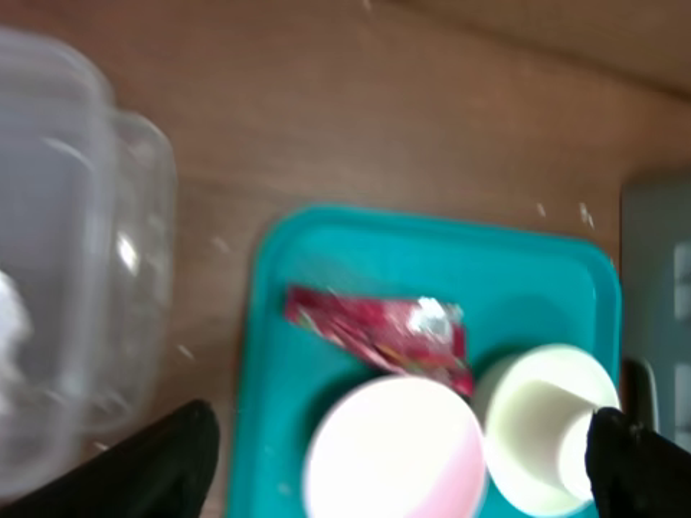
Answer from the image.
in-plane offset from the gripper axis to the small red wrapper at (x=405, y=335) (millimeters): 1 to the right; 120 down
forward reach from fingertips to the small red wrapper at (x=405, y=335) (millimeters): 201
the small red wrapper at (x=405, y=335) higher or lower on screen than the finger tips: higher
